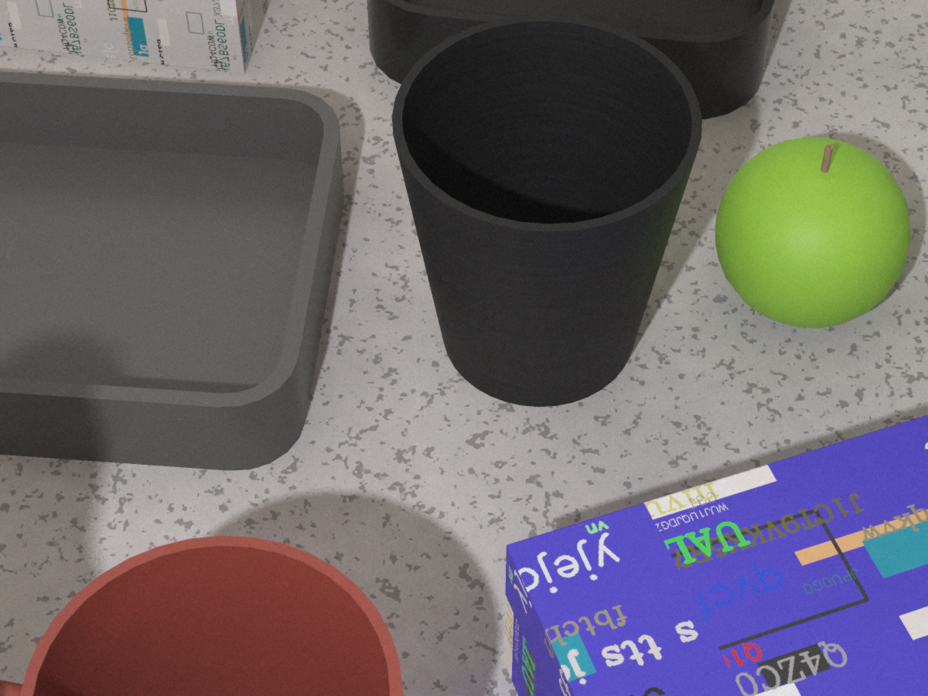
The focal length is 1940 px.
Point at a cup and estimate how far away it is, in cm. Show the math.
Location: (544, 160)
Edge pixels: (463, 377), (581, 18)
Size in pixels = √((581 - 463)² + (377 - 18)²) = 378 px
Real size ≈ 12.1 cm
Depth = focal length · real size / size in pixels = 1940 · 12.1 / 378 = 62.1 cm
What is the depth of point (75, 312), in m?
0.648
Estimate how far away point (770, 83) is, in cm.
72.1
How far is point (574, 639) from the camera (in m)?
0.498
